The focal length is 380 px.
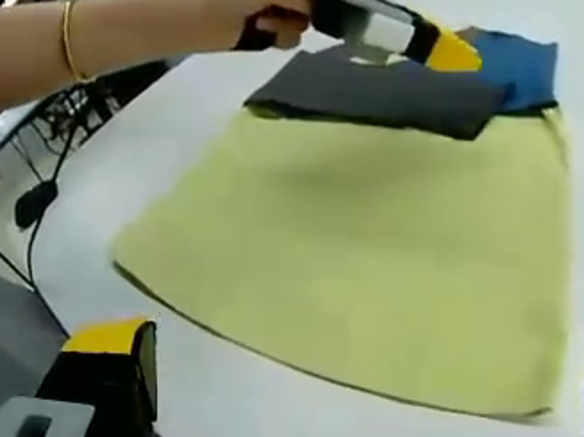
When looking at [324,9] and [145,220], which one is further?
[145,220]

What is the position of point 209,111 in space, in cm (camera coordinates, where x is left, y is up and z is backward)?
(11.7, 14.3, -49.9)

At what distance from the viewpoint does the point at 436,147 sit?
0.276 m

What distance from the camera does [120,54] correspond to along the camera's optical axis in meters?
0.207

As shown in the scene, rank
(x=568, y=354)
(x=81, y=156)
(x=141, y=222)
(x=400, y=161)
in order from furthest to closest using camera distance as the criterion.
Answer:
(x=81, y=156)
(x=141, y=222)
(x=400, y=161)
(x=568, y=354)

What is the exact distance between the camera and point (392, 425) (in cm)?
15.7

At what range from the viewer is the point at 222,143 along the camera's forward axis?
410 mm

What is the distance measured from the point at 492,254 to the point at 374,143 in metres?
0.149

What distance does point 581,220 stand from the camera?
180mm

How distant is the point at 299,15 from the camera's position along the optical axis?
0.227 meters

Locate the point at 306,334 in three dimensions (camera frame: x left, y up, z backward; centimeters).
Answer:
(-0.6, -6.7, -21.0)

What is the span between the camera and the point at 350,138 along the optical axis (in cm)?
32.8

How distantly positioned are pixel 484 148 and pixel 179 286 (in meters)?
0.254

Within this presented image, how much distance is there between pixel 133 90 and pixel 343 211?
9.146ft

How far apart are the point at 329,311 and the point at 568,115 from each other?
0.813 ft

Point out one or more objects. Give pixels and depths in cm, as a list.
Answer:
- garment (390, 91): 35.0 cm
- yellow template (381, 239): 23.7 cm

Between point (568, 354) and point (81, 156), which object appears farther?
point (81, 156)

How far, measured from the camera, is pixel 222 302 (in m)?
0.251
